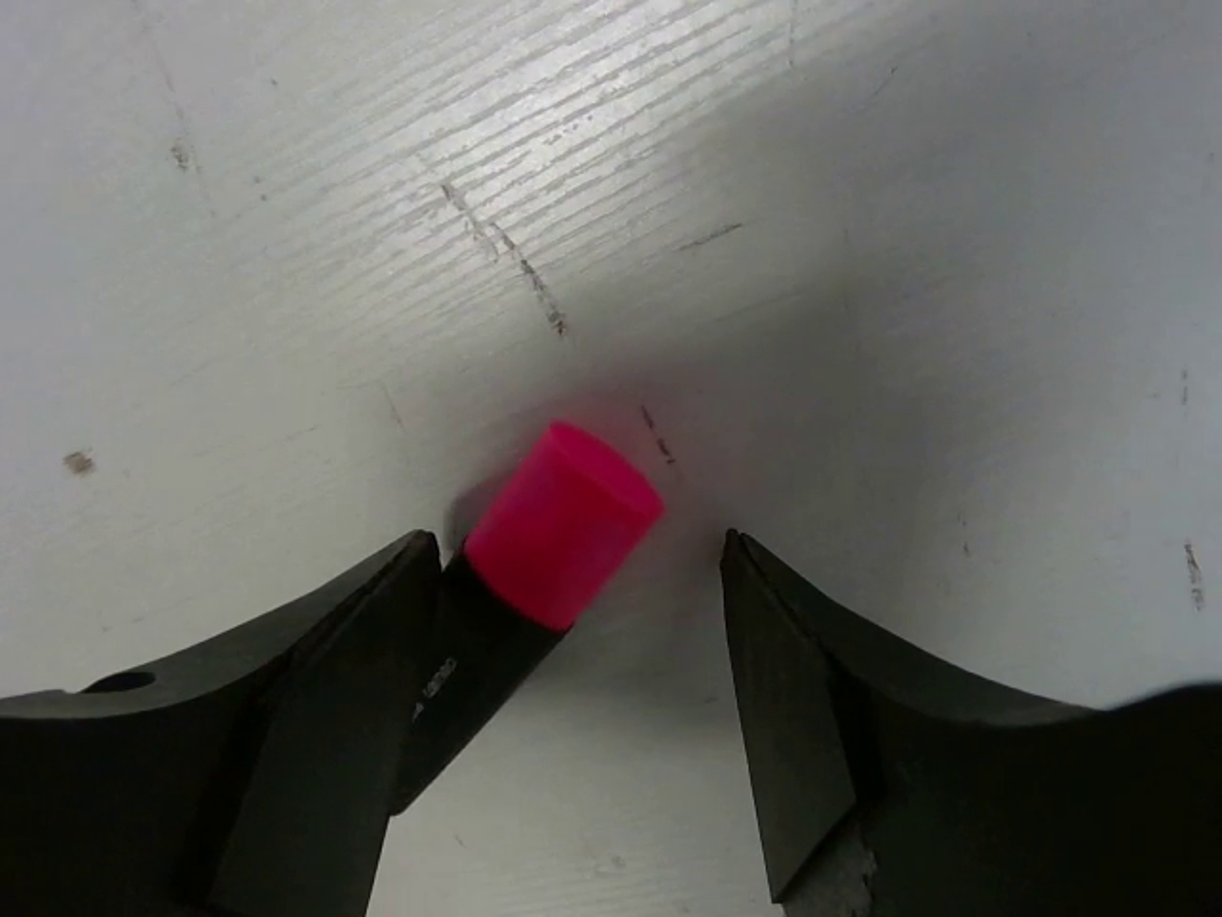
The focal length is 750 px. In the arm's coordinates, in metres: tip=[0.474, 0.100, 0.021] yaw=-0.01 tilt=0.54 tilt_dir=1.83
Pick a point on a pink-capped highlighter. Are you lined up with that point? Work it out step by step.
Pink-capped highlighter: at (575, 507)
Going straight down, the gripper lands at: (580, 552)
Offset right in the image ~ 0.002 m
Offset up in the image ~ 0.015 m
Image right, in the arm's axes = (cos(yaw), sin(yaw)) = (cos(-0.01), sin(-0.01)) = (1.000, -0.010)
Image up, in the arm's axes = (-sin(yaw), cos(yaw)) = (0.010, 1.000)
Move = offset right * image right + offset up * image up = 0.002 * (1.000, -0.010) + 0.015 * (0.010, 1.000) = (0.002, 0.015) m
Target = tip + move = (0.474, 0.100) + (0.002, 0.015) = (0.476, 0.115) m
Distance to move = sqrt(0.002**2 + 0.015**2) = 0.015 m
Lined up (within 0.02 m)? 0.015 < 0.02, so yes
